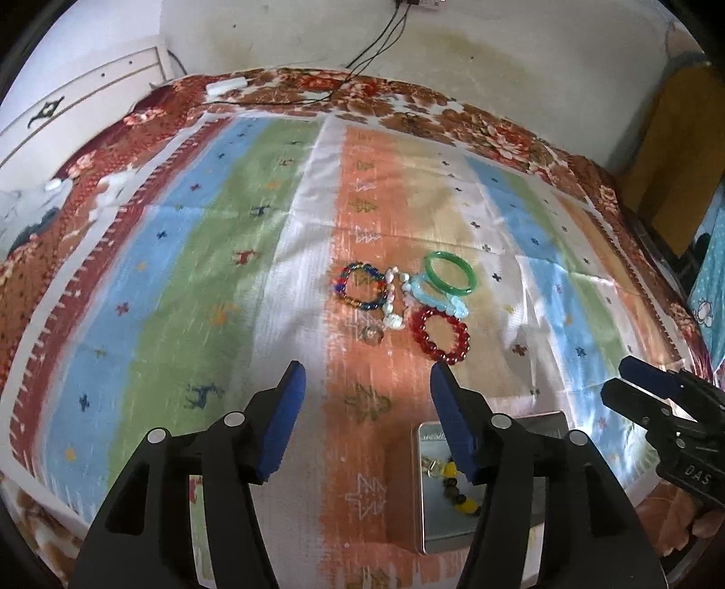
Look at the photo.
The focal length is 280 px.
the surface at (x=282, y=502) depth: 16.0 cm
range offset the surface at (x=489, y=259) behind the surface at (x=421, y=290): 6.7 cm
depth to the surface at (x=318, y=398): 22.1 cm
